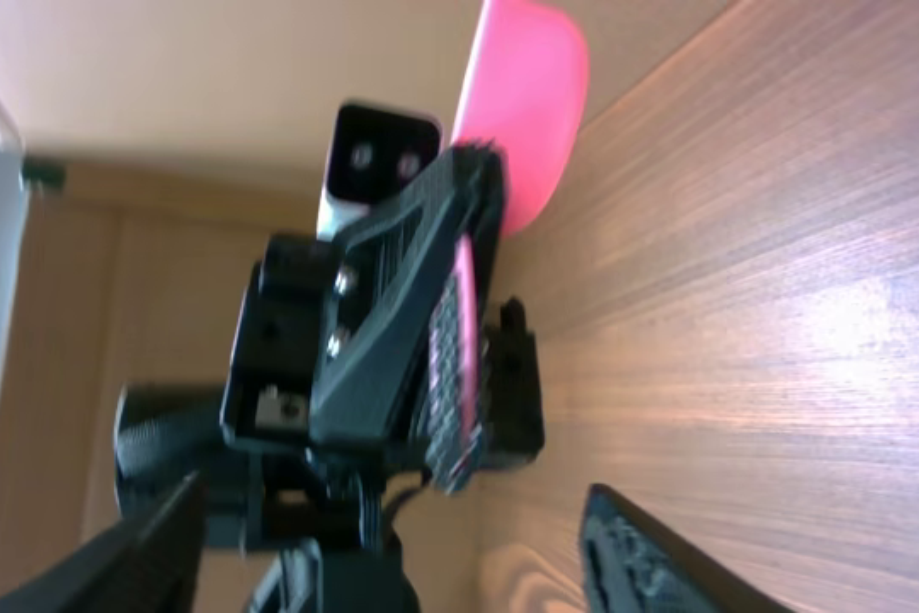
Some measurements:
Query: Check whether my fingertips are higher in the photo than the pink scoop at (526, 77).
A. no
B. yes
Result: A. no
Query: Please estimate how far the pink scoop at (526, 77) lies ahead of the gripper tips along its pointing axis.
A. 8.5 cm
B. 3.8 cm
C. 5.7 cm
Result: A. 8.5 cm
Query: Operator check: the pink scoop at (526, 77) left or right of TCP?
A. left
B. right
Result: B. right
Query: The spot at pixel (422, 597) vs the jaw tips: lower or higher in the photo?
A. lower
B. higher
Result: A. lower
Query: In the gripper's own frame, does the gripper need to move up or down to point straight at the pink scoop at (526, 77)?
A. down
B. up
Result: B. up
